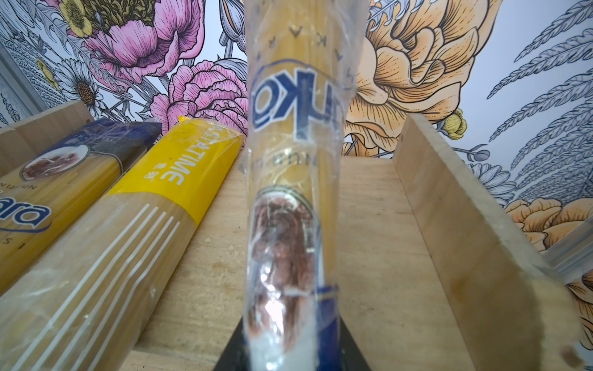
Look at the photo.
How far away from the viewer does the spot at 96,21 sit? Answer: I'd say 0.370 m.
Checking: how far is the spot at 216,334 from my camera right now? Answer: 0.119 m from the camera.
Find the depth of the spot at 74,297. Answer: Roughly 0.096 m.
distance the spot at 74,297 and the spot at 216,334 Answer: Roughly 0.070 m in a straight line.
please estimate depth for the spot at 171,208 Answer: 0.149 m from the camera.
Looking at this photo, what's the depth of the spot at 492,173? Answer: Roughly 0.359 m from the viewpoint.
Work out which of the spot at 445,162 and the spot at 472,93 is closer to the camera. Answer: The spot at 445,162, by the look of it.
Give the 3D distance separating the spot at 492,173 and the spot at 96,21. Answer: About 0.740 m.
